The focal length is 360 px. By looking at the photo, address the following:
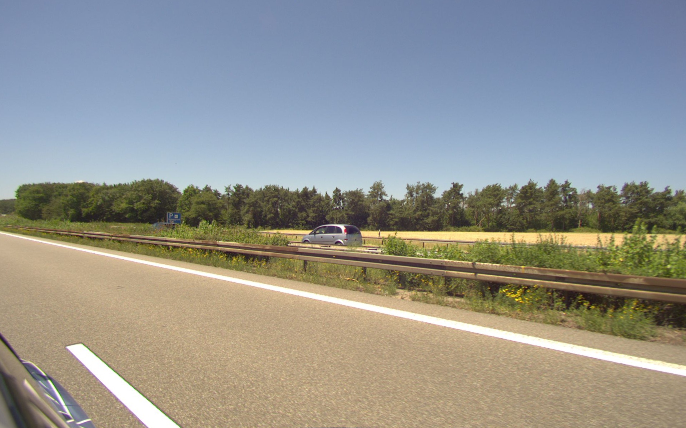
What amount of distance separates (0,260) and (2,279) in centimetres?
577

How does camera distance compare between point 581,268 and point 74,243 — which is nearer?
point 581,268

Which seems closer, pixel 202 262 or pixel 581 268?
pixel 581 268

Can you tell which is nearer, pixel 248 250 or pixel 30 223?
pixel 248 250

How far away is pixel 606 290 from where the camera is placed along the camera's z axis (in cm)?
497

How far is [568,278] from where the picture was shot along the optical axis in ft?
17.5

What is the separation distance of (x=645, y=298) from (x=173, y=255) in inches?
532

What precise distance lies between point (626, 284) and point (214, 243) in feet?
34.7

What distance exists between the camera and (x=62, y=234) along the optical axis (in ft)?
85.8

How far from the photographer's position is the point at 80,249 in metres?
17.4

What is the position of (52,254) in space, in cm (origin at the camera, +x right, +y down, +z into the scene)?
(-1223, 173, 1529)

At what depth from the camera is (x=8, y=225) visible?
46.9 meters

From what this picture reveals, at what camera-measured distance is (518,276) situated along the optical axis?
5.72 meters

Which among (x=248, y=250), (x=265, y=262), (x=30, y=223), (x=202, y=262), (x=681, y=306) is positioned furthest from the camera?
(x=30, y=223)

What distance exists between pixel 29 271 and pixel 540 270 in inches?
499

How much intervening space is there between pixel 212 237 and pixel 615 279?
1126 centimetres

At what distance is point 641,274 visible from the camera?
4.69 metres

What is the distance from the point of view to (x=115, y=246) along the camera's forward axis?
17177 mm

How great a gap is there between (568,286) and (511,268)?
810 mm

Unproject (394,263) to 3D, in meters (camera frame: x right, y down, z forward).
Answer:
(1.15, 1.01, 7.27)

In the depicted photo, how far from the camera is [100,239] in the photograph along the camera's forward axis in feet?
70.6

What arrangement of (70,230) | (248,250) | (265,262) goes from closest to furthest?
(248,250), (265,262), (70,230)

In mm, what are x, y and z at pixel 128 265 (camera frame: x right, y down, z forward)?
(-6719, 1654, 11448)
